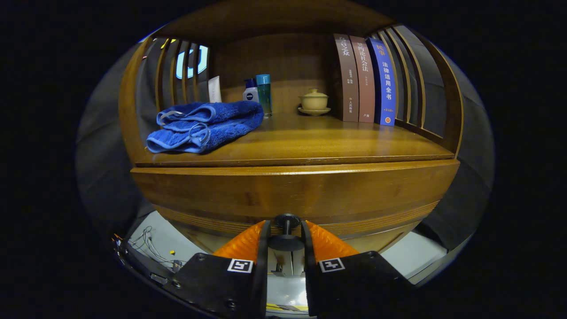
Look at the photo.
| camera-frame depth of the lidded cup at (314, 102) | 32 cm. |
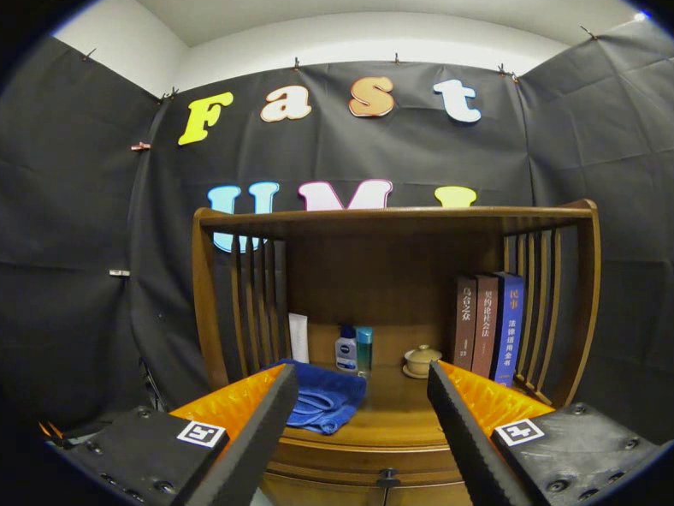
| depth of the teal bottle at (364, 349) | 58 cm. |
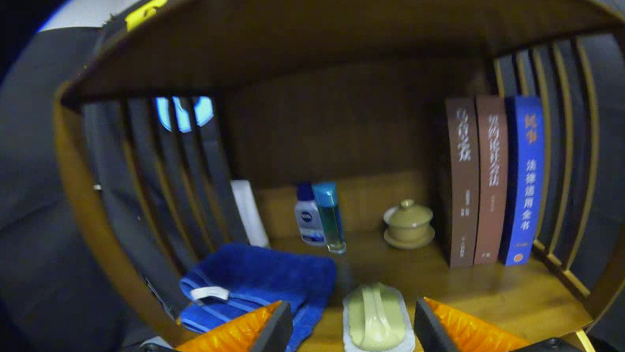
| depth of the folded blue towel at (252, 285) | 28 cm. |
